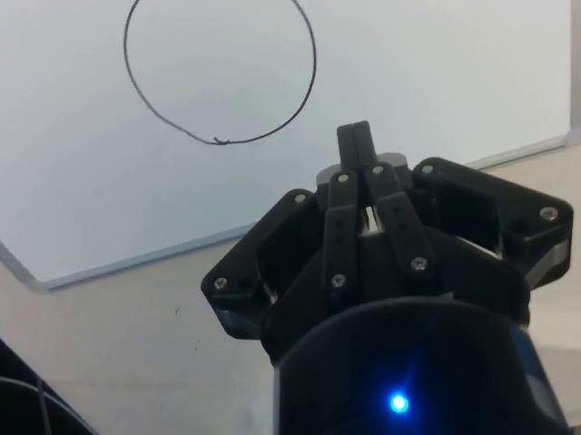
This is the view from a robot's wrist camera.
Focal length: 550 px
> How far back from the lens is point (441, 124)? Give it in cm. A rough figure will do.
The depth of point (441, 124) is 50 cm.
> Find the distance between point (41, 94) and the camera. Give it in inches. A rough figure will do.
The depth of point (41, 94) is 18 in.
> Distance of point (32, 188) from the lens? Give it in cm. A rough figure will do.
The camera is separated from point (32, 188) by 53 cm.
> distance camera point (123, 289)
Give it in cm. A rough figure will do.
The distance between the lens and point (123, 289) is 63 cm.
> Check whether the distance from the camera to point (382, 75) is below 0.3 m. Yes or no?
no
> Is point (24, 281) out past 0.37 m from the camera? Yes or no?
yes
